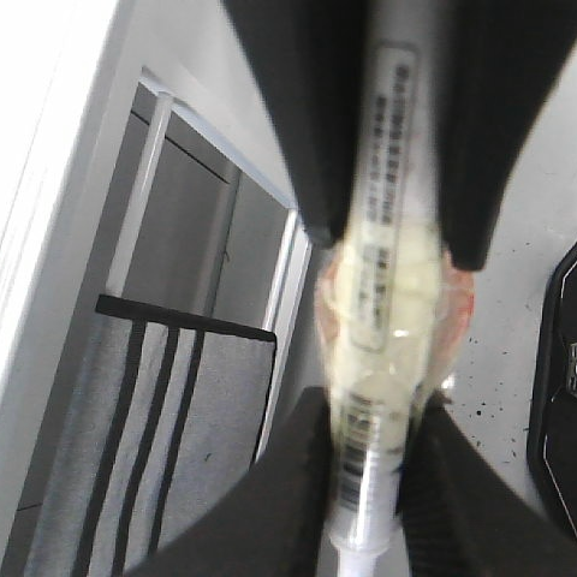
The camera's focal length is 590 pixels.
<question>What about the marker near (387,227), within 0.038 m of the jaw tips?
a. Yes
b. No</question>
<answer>b</answer>
